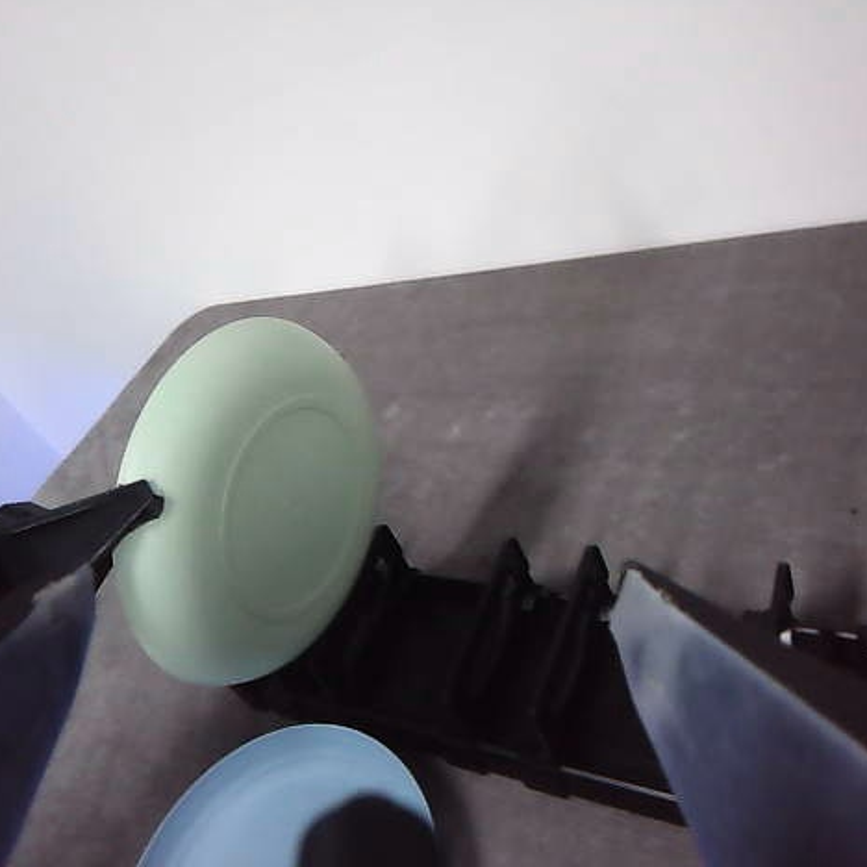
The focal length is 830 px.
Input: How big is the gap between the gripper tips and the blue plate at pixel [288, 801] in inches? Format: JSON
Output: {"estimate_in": 17.3}
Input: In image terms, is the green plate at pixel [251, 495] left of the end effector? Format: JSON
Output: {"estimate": true}
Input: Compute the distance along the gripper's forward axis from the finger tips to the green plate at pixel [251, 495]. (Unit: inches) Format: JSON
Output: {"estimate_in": 10.3}
